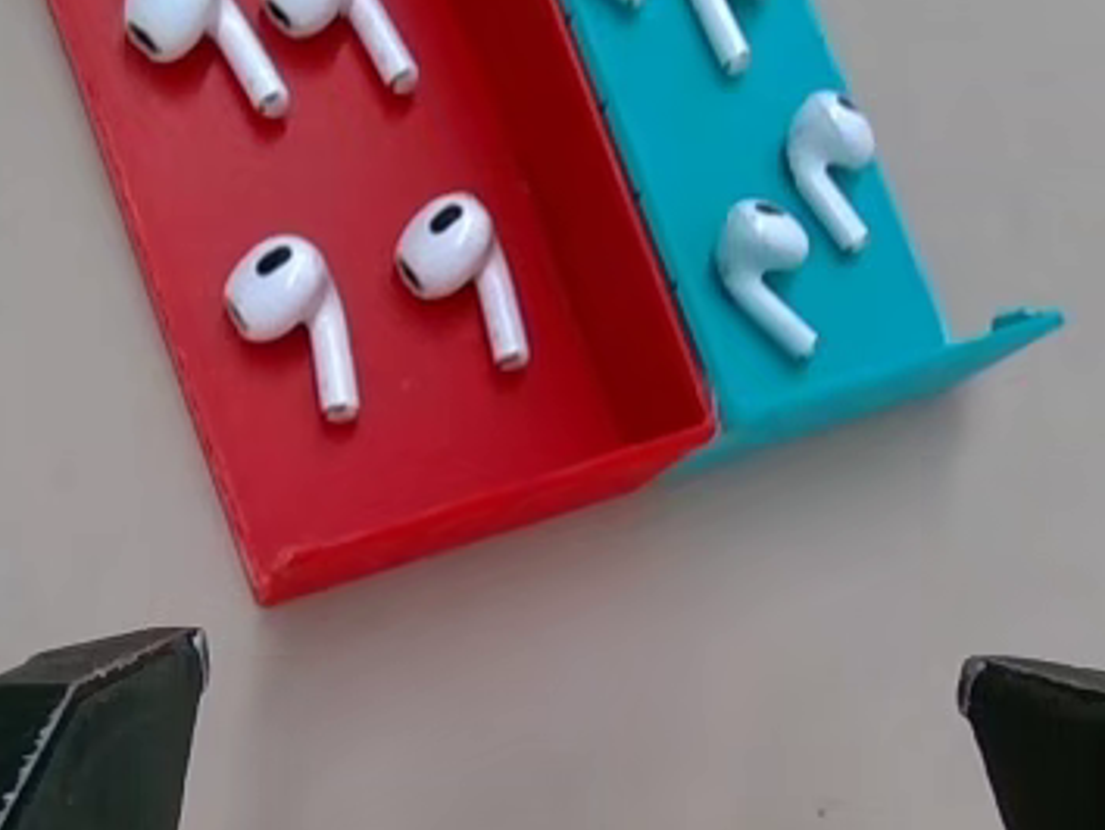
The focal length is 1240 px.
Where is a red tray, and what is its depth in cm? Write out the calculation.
Position in the image: (463, 450)
Endpoints: (133, 237), (585, 80)
Apparent size = √((585 − 133)² + (237 − 80)²) = 478 px
Actual size ≈ 7.7 cm
Depth = focal length × actual size / apparent size = 1240 × 7.7 / 478 = 20.0 cm
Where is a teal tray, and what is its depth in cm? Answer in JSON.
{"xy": [697, 135], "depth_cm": 23.2}
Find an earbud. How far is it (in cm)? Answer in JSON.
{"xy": [282, 285], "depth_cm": 19.3}
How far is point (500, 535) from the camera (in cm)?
20.9
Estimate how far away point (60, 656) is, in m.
0.091
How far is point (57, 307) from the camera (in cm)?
19.6
